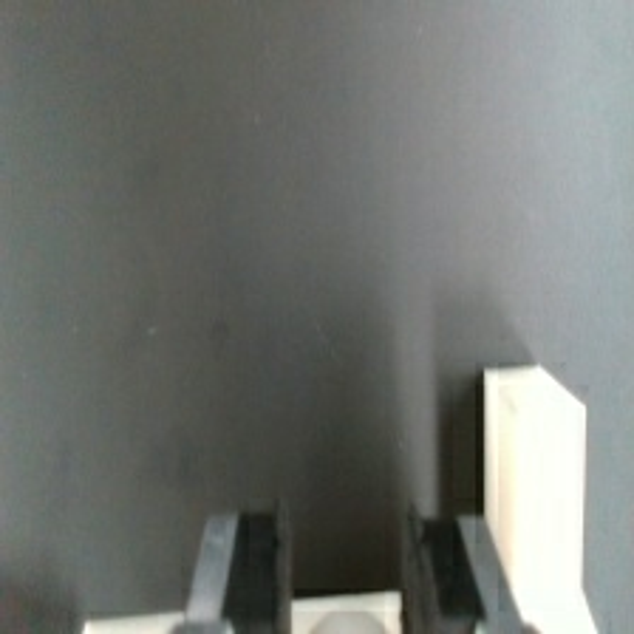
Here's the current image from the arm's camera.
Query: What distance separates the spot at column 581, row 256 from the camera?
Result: approximately 16.3 cm
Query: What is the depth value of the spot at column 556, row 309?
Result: approximately 16.5 cm
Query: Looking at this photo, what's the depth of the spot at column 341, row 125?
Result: approximately 15.9 cm
